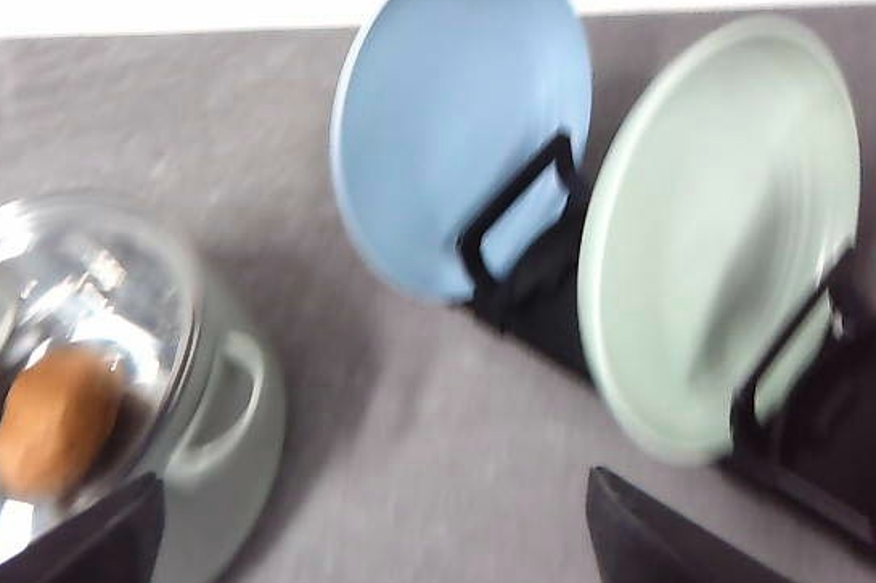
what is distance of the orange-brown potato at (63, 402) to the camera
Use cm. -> 42.1 cm
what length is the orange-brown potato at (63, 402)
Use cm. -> 8.9 cm
